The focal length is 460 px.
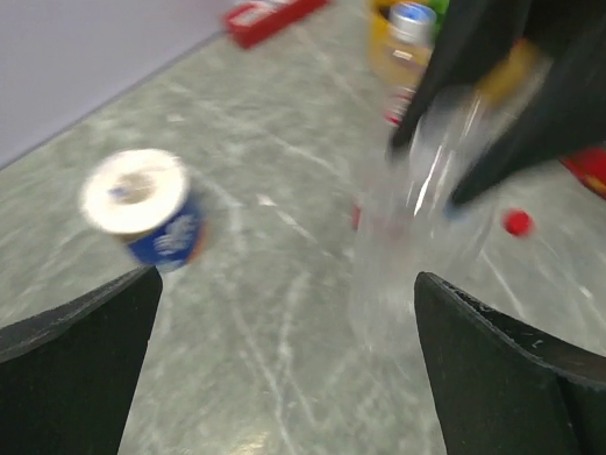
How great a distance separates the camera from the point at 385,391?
0.459 meters

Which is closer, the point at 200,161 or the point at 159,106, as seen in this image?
the point at 200,161

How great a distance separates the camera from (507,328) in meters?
0.100

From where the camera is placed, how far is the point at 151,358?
0.479 meters

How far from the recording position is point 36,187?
1.947ft

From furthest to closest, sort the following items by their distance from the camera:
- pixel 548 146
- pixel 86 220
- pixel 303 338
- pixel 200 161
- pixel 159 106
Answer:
pixel 159 106 → pixel 200 161 → pixel 86 220 → pixel 303 338 → pixel 548 146

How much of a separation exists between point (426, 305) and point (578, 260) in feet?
1.558

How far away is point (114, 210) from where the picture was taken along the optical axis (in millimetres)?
449

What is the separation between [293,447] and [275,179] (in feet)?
1.034

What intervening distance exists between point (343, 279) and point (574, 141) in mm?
366

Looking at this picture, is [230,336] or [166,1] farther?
[166,1]

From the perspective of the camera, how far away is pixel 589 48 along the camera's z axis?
14.0 centimetres

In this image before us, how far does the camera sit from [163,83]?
68.3 centimetres

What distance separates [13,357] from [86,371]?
2.8 centimetres

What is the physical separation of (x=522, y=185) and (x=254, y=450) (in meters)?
0.446

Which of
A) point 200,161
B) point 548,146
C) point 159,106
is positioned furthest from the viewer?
point 159,106

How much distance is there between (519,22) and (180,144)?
51.4 centimetres

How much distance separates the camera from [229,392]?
1.515 feet

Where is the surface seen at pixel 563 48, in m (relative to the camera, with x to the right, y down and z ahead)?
(0.109, -0.075, 0.189)

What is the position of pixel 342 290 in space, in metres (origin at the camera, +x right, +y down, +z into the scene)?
(0.044, 0.071, 0.513)

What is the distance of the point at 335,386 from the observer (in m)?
0.462

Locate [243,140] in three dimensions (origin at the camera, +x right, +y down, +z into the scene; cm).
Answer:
(-8.1, -11.9, 62.4)

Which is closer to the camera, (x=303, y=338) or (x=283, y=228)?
(x=303, y=338)
